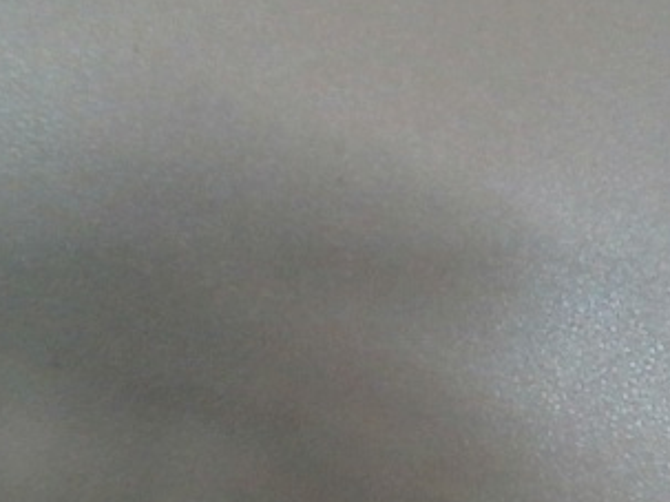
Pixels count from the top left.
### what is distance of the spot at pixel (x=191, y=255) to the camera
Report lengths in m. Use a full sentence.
The distance from the camera to the spot at pixel (x=191, y=255) is 0.159 meters.

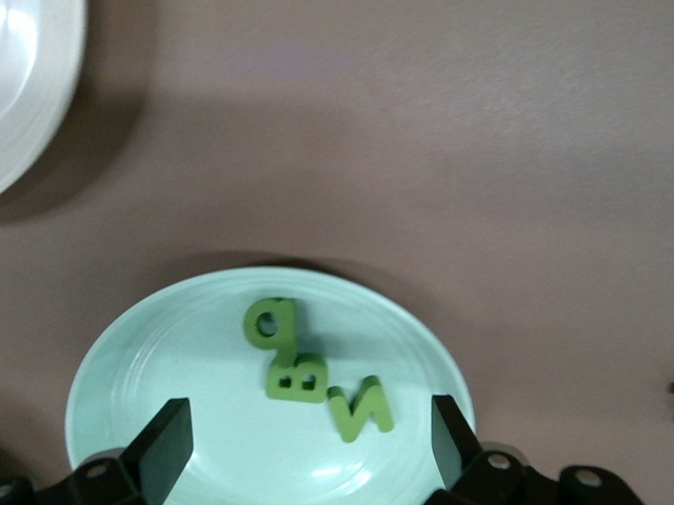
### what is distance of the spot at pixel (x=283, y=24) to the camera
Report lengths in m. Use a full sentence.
The distance from the camera to the spot at pixel (x=283, y=24) is 0.167 meters.

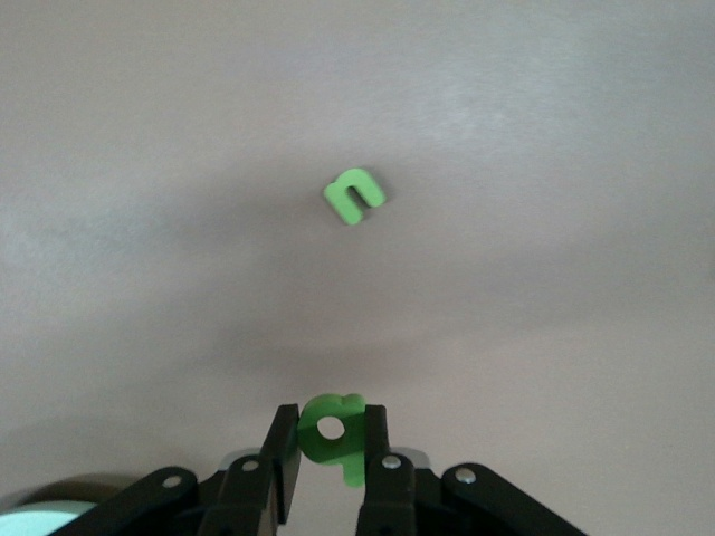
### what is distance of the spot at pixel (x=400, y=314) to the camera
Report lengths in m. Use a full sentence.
The distance from the camera to the spot at pixel (x=400, y=314) is 0.238 meters.

